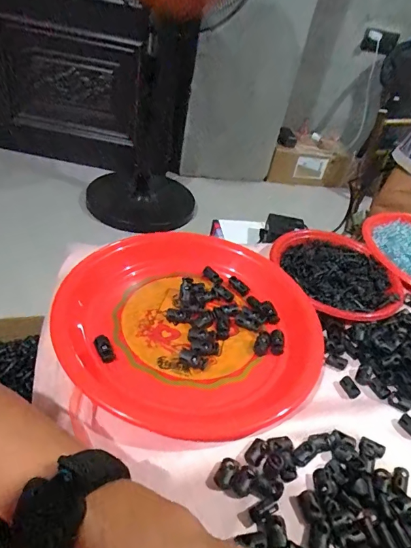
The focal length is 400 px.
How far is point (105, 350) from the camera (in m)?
0.364
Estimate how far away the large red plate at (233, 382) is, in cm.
41.5
